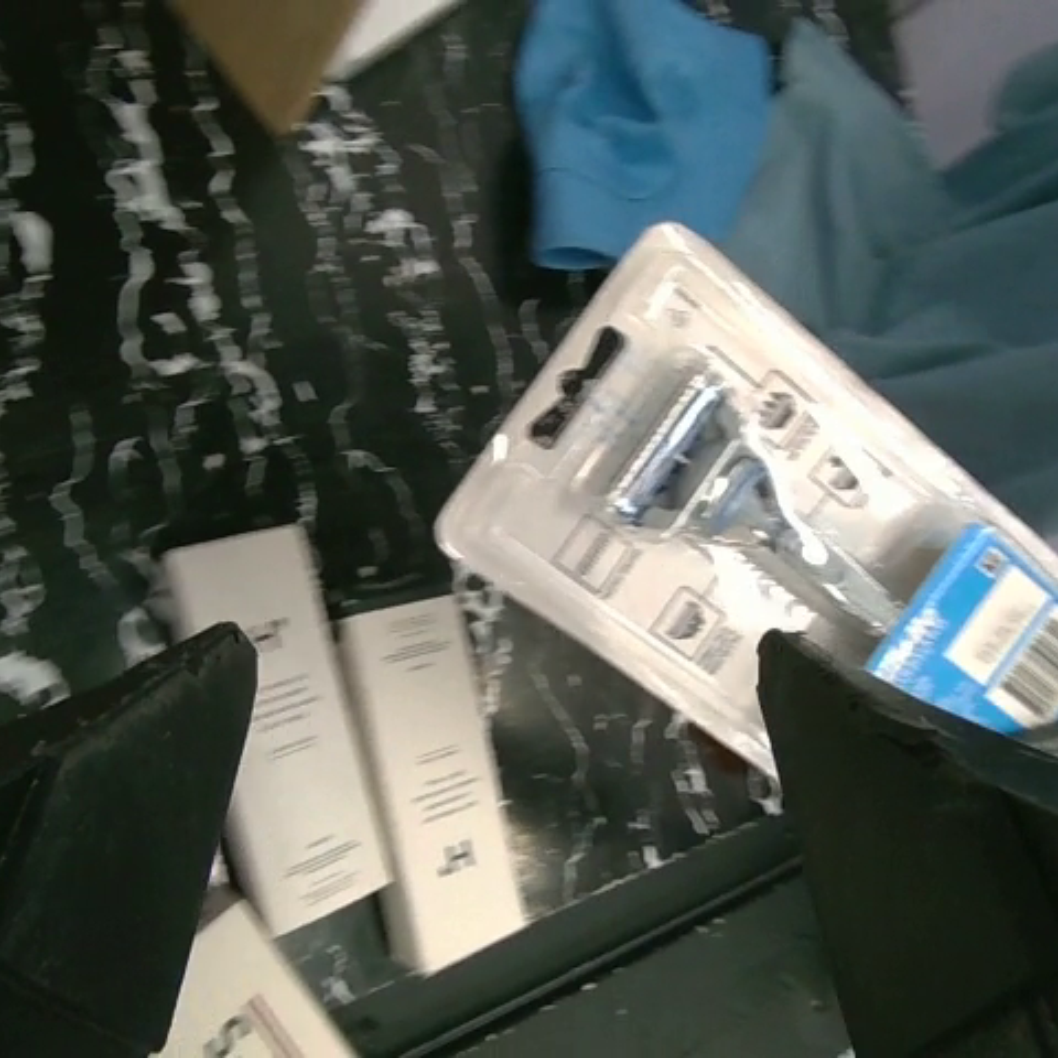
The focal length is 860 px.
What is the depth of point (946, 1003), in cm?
8.7
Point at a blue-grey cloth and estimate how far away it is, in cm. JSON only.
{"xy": [640, 98], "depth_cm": 53.5}
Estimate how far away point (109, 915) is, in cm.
9.5
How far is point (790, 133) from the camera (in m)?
0.660
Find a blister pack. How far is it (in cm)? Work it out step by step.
Location: (699, 486)
Endpoints: (684, 712), (903, 416)
Size in pixels = √((903 − 684)² + (712 − 416)²) = 368 px
Actual size ≈ 10.3 cm
Distance from the camera = focal length × actual size / size in pixels = 860 × 10.3 / 368 = 24.1 cm
